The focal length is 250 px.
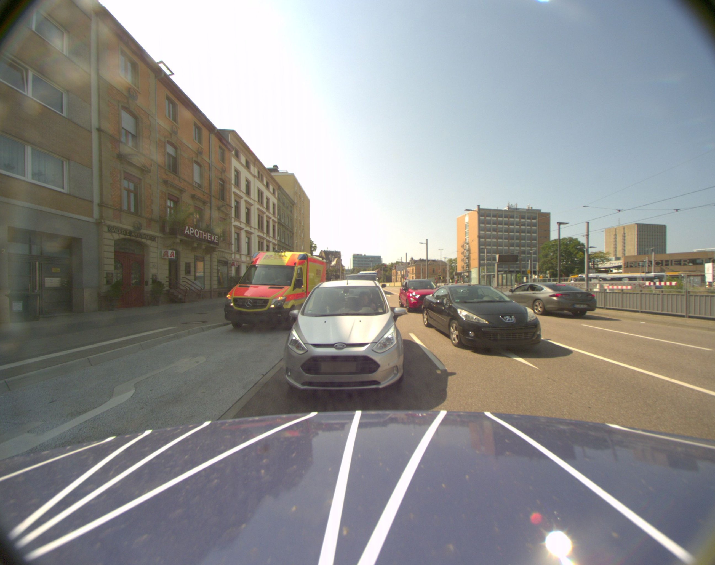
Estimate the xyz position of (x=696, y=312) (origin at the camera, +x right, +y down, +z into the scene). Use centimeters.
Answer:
(1111, 90, 826)

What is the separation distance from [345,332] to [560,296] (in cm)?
1026

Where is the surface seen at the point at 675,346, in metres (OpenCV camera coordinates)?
(7.77, 1.51, 6.15)

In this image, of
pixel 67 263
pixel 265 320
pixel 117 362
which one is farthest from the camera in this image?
pixel 67 263

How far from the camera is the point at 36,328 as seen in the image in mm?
8390

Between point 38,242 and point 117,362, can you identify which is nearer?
point 117,362

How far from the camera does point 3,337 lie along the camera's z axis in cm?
702

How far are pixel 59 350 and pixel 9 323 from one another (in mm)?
6345

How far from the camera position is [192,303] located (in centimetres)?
1751

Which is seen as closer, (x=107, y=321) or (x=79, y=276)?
(x=107, y=321)

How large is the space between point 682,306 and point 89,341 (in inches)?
713

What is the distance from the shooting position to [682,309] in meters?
8.64

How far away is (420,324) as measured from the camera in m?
9.41

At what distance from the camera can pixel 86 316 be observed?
1187 centimetres

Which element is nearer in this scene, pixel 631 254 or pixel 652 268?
pixel 652 268

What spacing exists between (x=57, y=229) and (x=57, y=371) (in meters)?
11.5

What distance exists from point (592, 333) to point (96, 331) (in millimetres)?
15489

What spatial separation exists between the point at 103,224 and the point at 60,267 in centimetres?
263

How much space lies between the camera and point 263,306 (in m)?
7.21

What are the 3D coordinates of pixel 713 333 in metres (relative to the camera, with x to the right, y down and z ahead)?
(10.49, 1.43, 7.42)

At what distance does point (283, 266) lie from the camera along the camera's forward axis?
879 cm

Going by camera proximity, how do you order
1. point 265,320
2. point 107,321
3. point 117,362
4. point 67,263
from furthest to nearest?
point 67,263 > point 107,321 > point 265,320 > point 117,362

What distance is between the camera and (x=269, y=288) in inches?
318
